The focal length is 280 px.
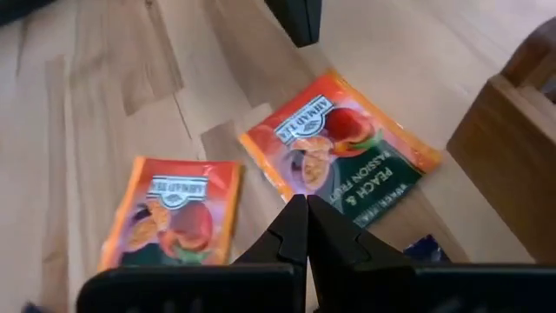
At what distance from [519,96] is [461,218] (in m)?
0.052

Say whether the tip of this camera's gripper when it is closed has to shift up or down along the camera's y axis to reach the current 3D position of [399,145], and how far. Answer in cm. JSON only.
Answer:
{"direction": "up", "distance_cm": 2.4}

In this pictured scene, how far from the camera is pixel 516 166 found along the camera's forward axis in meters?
0.098

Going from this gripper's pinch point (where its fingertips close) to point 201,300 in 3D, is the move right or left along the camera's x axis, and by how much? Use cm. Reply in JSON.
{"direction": "left", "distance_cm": 2.1}

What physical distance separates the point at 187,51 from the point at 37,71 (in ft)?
0.453

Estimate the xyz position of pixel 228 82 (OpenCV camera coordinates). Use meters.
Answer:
(-0.034, -0.047, 0.177)

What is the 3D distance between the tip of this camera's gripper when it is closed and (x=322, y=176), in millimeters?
27

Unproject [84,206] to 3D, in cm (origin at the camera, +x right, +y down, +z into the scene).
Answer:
(-11.5, 2.8, 16.0)

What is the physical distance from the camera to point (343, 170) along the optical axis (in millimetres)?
131

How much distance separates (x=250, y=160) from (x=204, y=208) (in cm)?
3.4

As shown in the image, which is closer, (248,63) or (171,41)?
(248,63)

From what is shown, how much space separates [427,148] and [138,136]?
0.163 meters

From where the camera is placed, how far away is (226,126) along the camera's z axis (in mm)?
162

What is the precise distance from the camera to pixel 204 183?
0.145m

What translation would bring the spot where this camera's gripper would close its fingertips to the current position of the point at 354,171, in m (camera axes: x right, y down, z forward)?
(0.022, -0.012, 0.020)

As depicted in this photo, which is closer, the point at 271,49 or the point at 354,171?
the point at 354,171

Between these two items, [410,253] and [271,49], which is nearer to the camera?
[410,253]

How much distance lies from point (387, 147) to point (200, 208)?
9.5cm

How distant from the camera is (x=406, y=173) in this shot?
0.124 metres

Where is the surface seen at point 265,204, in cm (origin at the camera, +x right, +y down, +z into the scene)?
(-0.9, 2.3, 13.7)

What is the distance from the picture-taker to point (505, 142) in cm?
9.8

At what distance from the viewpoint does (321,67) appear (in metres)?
0.165

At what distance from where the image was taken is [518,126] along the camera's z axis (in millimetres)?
91

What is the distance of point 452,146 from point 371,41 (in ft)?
0.258

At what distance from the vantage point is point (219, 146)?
158mm

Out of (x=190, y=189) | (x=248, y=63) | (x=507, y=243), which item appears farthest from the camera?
(x=248, y=63)

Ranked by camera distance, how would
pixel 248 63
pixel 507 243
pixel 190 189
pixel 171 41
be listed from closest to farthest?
pixel 507 243
pixel 190 189
pixel 248 63
pixel 171 41
